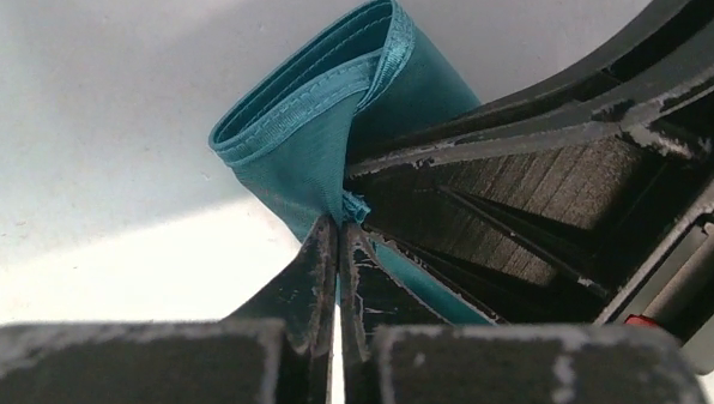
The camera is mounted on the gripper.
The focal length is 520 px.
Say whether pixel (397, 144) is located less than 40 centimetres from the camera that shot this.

Yes.

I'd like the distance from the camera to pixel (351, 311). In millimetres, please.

Seen from the camera, pixel (351, 311) lies at a depth of 85 millimetres.

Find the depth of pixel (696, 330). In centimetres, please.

The camera is separated from pixel (696, 330) by 12.1 centimetres.

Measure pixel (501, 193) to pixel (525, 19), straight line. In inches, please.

The 3D distance between pixel (501, 193) and pixel (525, 19) comes to 3.1 inches.

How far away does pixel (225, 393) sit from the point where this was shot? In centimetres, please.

The distance between the lens and pixel (225, 393) is 3.2 centimetres.

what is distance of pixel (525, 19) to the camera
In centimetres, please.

The distance from the camera to pixel (525, 19) is 18.1 centimetres.

